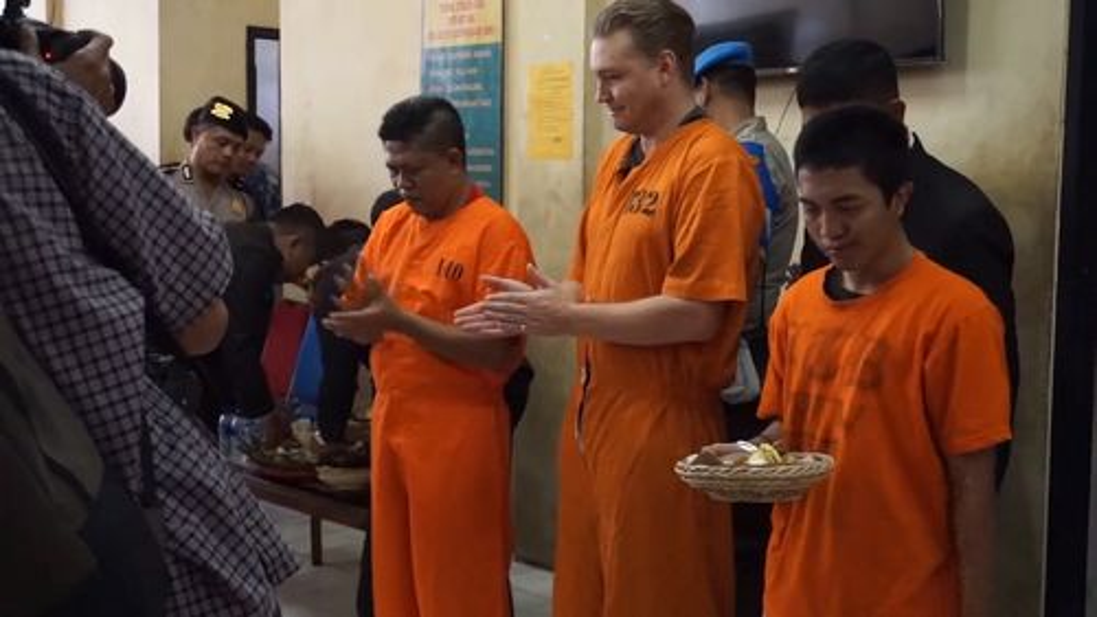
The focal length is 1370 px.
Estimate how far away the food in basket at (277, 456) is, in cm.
400.8
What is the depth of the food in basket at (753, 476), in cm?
195.1
